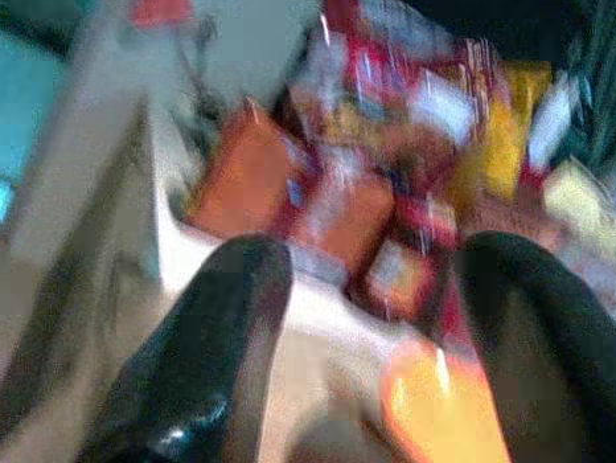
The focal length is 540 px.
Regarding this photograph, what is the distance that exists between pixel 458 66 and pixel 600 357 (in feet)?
1.634

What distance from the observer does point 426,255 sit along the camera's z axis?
48.6cm

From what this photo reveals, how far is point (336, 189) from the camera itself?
0.488 metres

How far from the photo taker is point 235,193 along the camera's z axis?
0.470 metres

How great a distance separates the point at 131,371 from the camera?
0.065m

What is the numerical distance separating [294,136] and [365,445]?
29.2 cm

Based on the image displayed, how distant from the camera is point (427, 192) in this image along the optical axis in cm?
52.6

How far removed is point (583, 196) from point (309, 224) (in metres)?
0.316

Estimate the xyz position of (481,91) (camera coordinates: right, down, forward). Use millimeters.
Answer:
(173, -138, 517)

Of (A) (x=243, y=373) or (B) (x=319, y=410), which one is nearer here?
(A) (x=243, y=373)

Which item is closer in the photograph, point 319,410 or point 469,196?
point 319,410

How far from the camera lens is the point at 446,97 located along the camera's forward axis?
1.607 ft

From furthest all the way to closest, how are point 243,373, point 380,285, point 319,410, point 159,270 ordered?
point 380,285 → point 159,270 → point 319,410 → point 243,373

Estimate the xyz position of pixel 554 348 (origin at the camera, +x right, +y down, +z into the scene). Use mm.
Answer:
(31, 15, 66)

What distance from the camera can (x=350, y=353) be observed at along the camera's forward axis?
0.381 metres

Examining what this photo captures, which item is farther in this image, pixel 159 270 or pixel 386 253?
pixel 386 253

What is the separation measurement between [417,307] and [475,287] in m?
0.416

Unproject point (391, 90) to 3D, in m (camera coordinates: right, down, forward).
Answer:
(0.077, -0.129, 0.482)

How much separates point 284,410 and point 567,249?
0.409 metres

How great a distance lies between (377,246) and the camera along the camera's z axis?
50.6cm

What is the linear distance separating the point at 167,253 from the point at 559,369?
14.81 inches

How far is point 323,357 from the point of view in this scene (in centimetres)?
35.1

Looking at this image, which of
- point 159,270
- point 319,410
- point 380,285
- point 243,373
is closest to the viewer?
point 243,373
